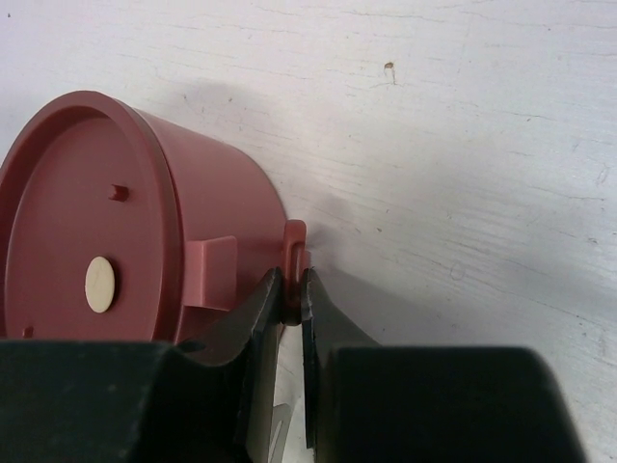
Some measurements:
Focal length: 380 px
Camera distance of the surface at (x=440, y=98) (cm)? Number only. 14.5
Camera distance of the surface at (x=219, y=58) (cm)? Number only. 20.8
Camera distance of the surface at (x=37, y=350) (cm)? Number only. 3.4
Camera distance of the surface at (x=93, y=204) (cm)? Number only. 14.7
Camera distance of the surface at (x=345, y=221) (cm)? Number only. 16.2
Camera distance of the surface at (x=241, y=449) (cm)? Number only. 7.4
